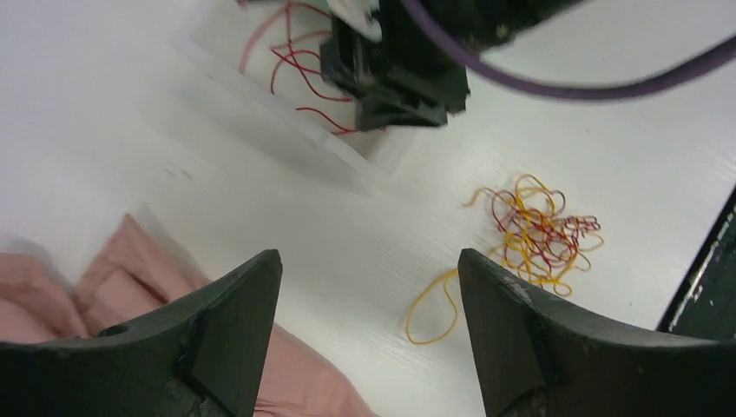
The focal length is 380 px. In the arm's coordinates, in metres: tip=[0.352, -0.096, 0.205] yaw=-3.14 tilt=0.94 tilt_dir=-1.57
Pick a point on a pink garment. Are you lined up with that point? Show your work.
Pink garment: pixel (134, 280)
Going straight down, the gripper lands at: (372, 241)
Gap right in the picture ≈ -0.198 m
Gap up in the picture ≈ -0.030 m
Picture right, in the arm's axes = (cos(yaw), sin(yaw)) = (cos(-3.14), sin(-3.14)) = (-1.000, -0.002)
Picture up, in the arm's axes = (-sin(yaw), cos(yaw)) = (0.002, -1.000)
Move = gap right × picture right + gap up × picture up = -0.198 × (-1.000, -0.002) + (-0.030) × (0.002, -1.000) = (0.198, 0.030) m
New position = tip + move = (0.352, -0.096) + (0.198, 0.030) = (0.550, -0.066) m
Length of the move = √(0.198² + 0.030²) = 0.200 m
Lined up (within 0.02 m)? 0.200 ≥ 0.02, so no
